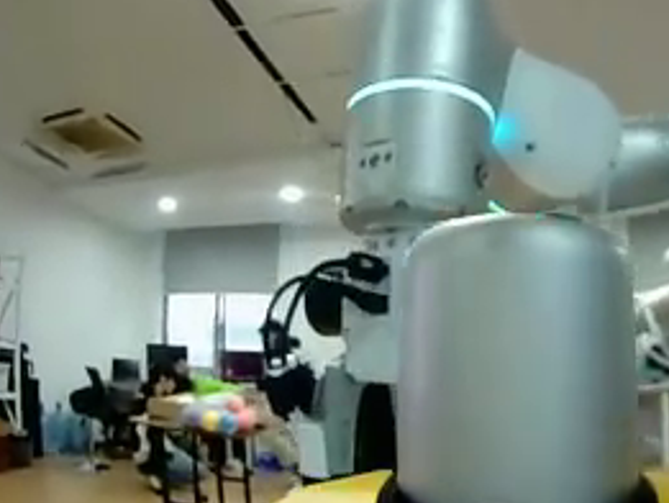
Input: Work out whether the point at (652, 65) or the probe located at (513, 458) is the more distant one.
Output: point at (652, 65)
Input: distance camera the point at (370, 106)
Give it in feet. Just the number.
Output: 1.1
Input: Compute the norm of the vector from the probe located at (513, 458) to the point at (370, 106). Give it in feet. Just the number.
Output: 0.9
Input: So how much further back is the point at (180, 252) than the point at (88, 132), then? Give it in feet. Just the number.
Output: 6.7
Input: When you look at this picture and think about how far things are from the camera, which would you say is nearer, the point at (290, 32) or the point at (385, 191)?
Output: point at (385, 191)
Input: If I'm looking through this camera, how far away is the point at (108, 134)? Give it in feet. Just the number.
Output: 13.1
